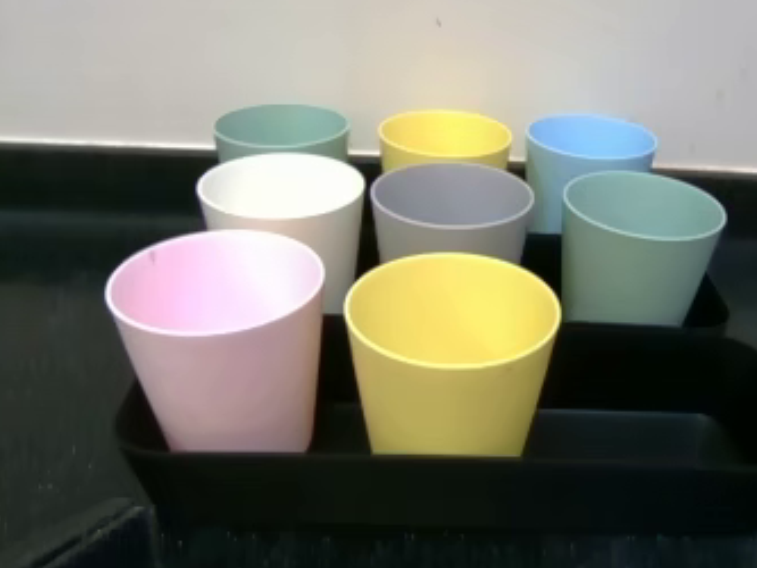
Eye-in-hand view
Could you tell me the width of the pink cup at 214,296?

~6.4 centimeters.

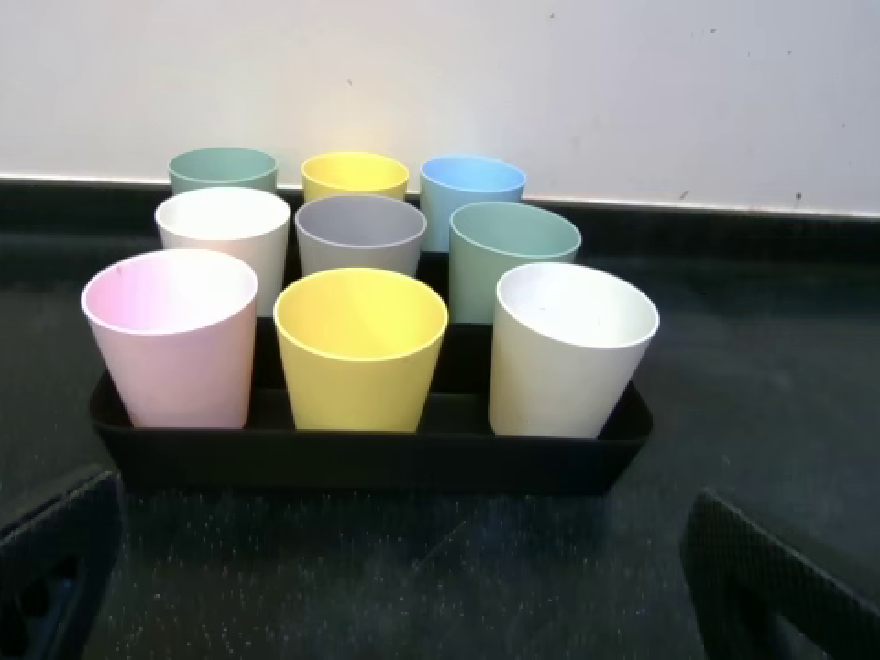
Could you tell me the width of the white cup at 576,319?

~6.2 centimeters.

